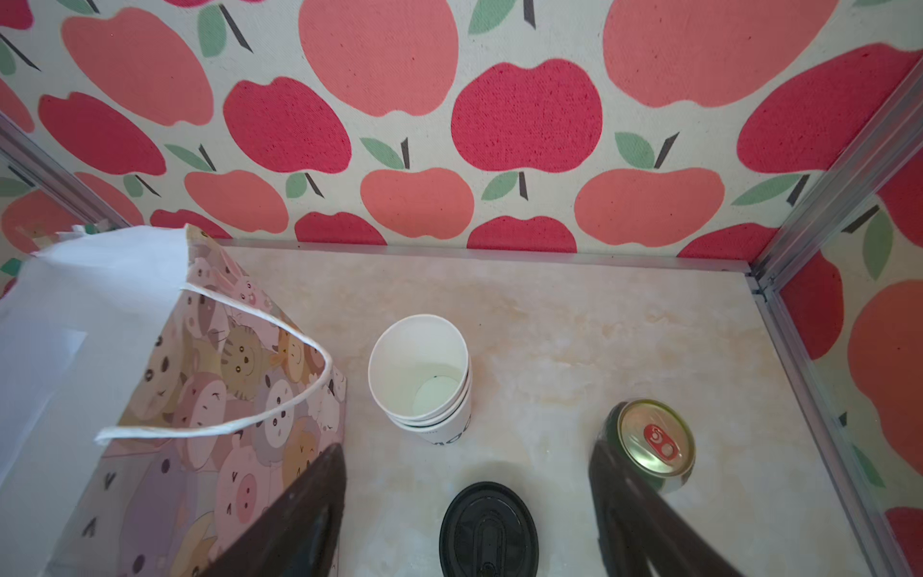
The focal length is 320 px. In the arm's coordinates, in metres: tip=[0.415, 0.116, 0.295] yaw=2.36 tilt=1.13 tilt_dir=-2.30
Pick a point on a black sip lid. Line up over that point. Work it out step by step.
Black sip lid: pixel (487, 529)
Going straight down, the gripper lands at: (496, 515)
Offset right in the image ≈ -0.009 m
Offset up in the image ≈ -0.009 m
Image right, in the arm's axes = (cos(yaw), sin(yaw)) = (cos(2.36), sin(2.36)) = (-0.710, 0.704)
Image up, in the arm's axes = (-sin(yaw), cos(yaw)) = (-0.704, -0.710)
Move = offset right * image right + offset up * image up = -0.009 * (-0.710, 0.704) + (-0.009) * (-0.704, -0.710) = (0.013, 0.000) m
Target = tip + move = (0.415, 0.116) + (0.013, 0.000) = (0.428, 0.116) m
Length of the move = sqrt(0.013^2 + 0.000^2) = 0.013 m
Lined up before moving (within 0.02 m)? 0.013 < 0.02, so yes
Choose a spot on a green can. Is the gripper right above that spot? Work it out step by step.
Green can: pixel (654, 439)
Going straight down, the gripper lands at: (496, 515)
Offset right in the image ≈ 0.127 m
Offset up in the image ≈ 0.040 m
Image right, in the arm's axes = (cos(yaw), sin(yaw)) = (cos(2.36), sin(2.36)) = (-0.710, 0.704)
Image up, in the arm's axes = (-sin(yaw), cos(yaw)) = (-0.704, -0.710)
Move = offset right * image right + offset up * image up = 0.127 * (-0.710, 0.704) + 0.040 * (-0.704, -0.710) = (-0.118, 0.061) m
Target = tip + move = (0.415, 0.116) + (-0.118, 0.061) = (0.297, 0.177) m
Length of the move = sqrt((-0.118)^2 + 0.061^2) = 0.133 m
Lined up (within 0.02 m)? 0.133 >= 0.02, so no
